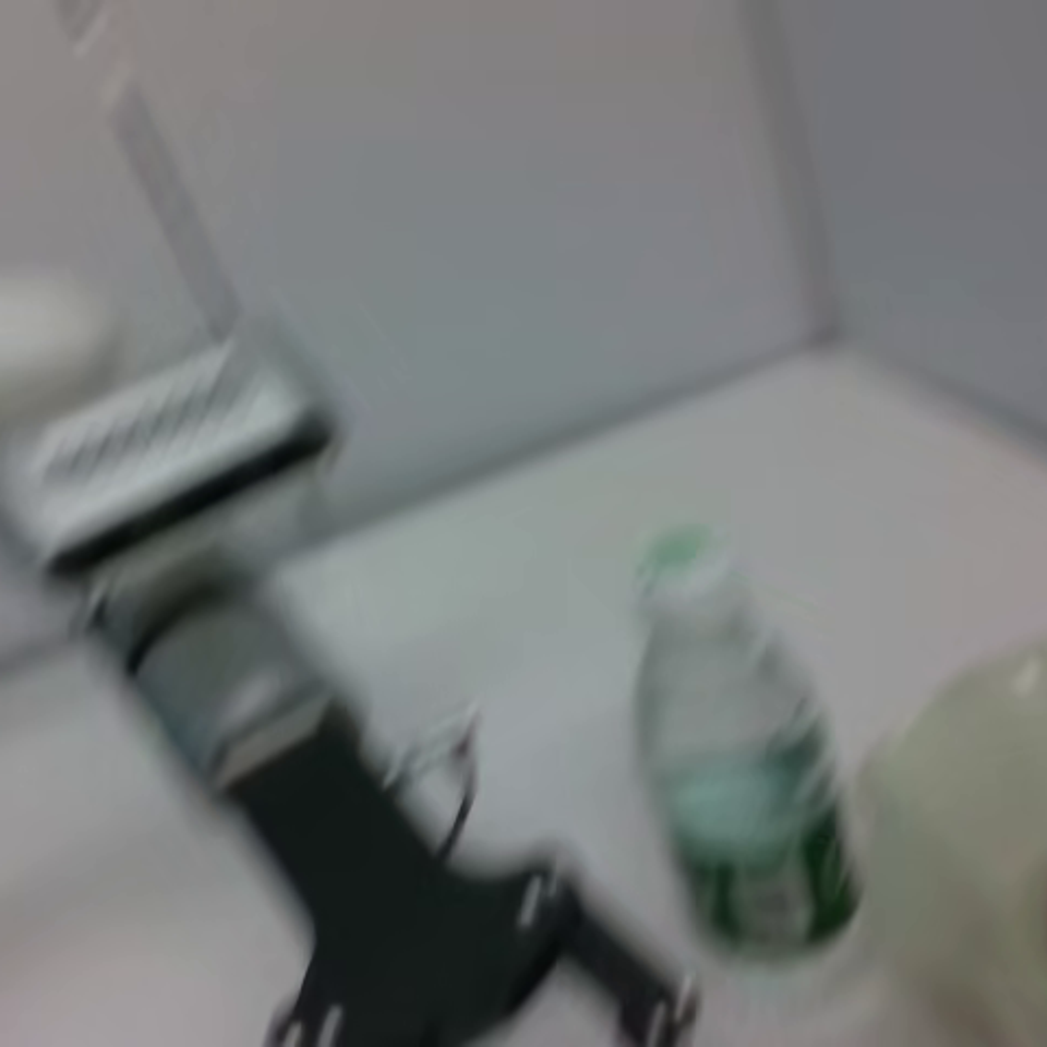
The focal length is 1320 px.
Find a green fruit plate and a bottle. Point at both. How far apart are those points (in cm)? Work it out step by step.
Green fruit plate: at (1002, 851), depth ≈ 46.9 cm
Bottle: at (740, 788), depth ≈ 40.6 cm
Gap in the image plane ≈ 11.2 cm
Depth gap = 46.9 − 40.6 = 6.3 cm
Total distance = √(gap in the image plane² + depth gap²) = √(11.2² + 6.3²) = 12.9 cm
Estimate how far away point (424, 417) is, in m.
0.840
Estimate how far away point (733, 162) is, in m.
0.816
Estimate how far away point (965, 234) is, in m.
0.676
